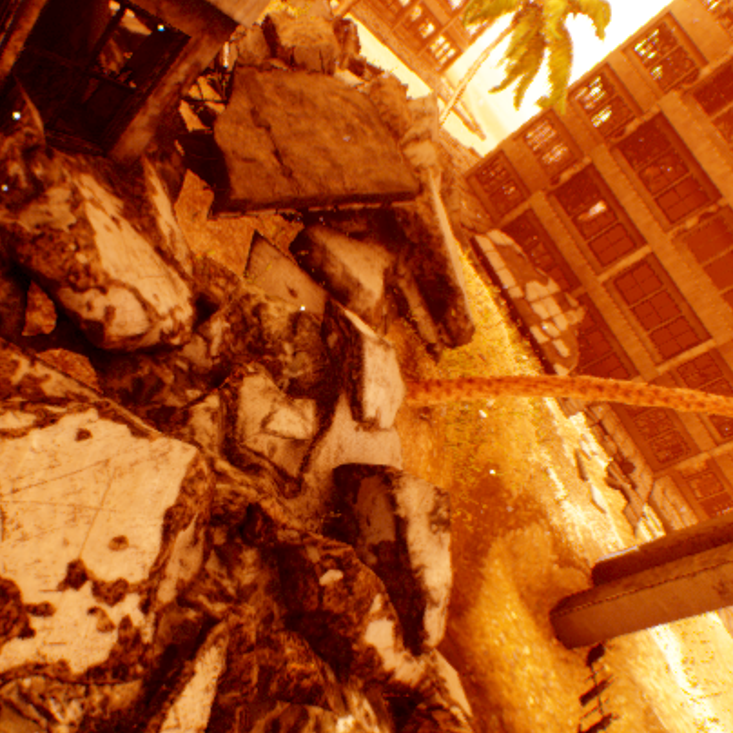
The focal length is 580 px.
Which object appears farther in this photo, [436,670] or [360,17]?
[360,17]

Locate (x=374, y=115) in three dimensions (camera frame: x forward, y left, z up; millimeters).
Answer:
(10451, -47, 4159)

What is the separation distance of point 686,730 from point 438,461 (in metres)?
13.6

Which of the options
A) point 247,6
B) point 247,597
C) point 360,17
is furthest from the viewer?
point 360,17

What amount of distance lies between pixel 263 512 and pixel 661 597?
15.4 metres

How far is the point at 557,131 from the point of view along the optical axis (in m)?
34.8

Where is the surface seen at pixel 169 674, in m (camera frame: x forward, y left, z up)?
(3.43, 1.27, -2.00)

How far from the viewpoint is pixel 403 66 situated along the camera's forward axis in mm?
41546

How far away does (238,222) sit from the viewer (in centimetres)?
891

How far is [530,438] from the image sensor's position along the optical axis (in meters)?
19.6

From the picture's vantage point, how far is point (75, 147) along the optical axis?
5.98 m

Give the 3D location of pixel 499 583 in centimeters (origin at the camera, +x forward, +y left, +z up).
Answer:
(1636, -366, -615)

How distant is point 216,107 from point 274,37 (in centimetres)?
299

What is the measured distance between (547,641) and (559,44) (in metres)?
20.0

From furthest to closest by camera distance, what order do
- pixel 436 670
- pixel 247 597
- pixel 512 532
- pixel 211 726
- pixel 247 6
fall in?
pixel 512 532 → pixel 436 670 → pixel 247 6 → pixel 247 597 → pixel 211 726

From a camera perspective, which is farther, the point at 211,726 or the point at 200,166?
the point at 200,166

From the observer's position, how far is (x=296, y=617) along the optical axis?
4.75 m

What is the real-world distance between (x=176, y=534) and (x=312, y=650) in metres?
1.64

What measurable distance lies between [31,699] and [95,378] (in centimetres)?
295

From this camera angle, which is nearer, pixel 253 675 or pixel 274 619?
pixel 253 675

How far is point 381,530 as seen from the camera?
6333 mm

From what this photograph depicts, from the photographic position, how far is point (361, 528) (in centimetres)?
651

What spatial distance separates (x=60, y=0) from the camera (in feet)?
21.5
